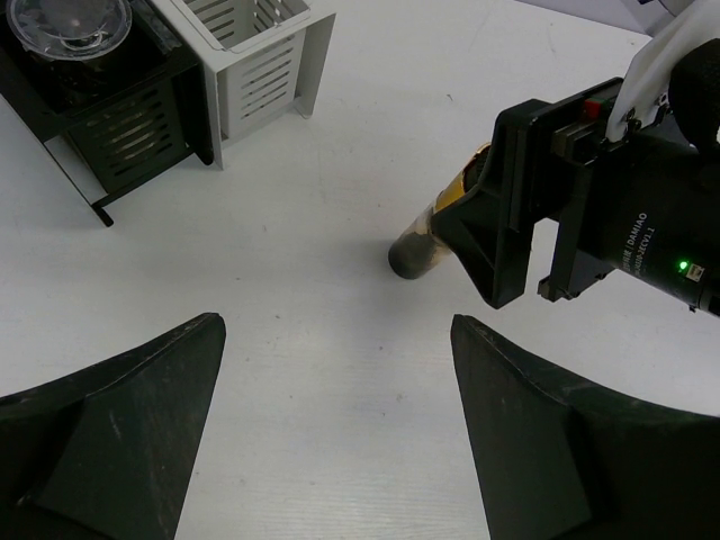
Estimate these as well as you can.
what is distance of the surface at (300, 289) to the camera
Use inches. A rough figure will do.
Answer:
15 in
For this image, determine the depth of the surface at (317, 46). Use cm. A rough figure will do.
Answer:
36 cm
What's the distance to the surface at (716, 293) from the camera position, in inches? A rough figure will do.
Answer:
6 in
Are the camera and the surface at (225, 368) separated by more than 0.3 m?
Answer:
Yes
